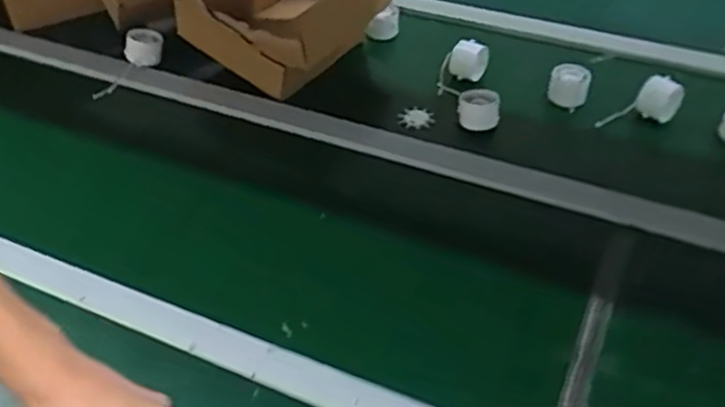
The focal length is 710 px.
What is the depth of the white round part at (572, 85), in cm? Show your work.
Edge pixels: (582, 65), (569, 112)
Actual size ≈ 6.4 cm
Size in the image = sqrt((582 - 569)^2 + (112 - 65)^2) = 49 px
Distance from the camera = focal length * actual size / size in the image = 710 * 6.4 / 49 = 92.7 cm
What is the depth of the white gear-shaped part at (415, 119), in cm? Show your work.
Edge pixels: (397, 119), (434, 119)
Actual size ≈ 4.9 cm
Size in the image = 434 - 397 = 37 px
Distance from the camera = focal length * actual size / size in the image = 710 * 4.9 / 37 = 94.0 cm
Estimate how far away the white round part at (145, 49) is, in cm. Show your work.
Edge pixels: (124, 47), (162, 47)
Actual size ≈ 5.6 cm
Size in the image = 162 - 124 = 38 px
Distance from the camera = focal length * actual size / size in the image = 710 * 5.6 / 38 = 104.6 cm
